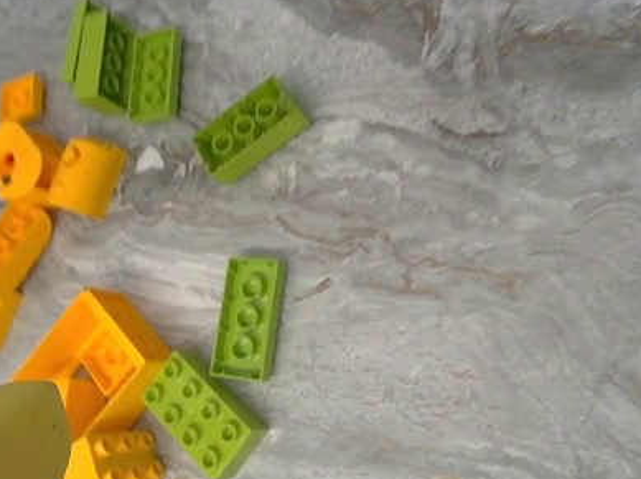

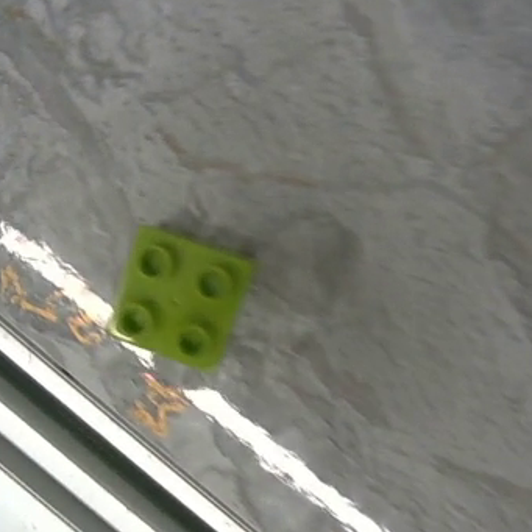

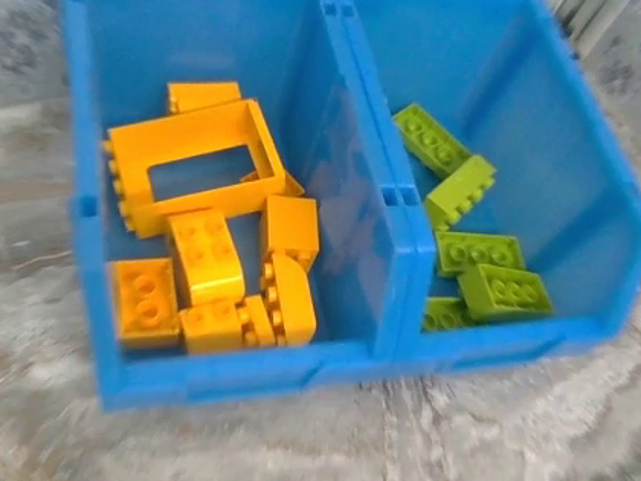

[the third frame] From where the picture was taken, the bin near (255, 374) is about 30.7 cm away.
